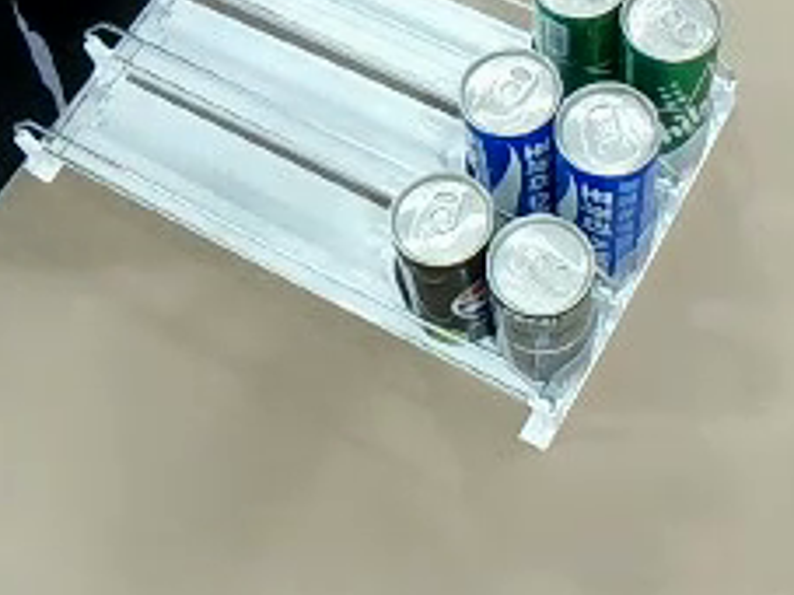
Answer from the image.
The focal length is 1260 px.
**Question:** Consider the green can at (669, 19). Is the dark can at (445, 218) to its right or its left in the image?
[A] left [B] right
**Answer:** [A]

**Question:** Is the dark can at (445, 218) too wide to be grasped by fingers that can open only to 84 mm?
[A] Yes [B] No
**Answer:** [B]

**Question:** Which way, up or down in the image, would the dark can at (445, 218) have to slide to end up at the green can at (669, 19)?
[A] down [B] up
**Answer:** [B]

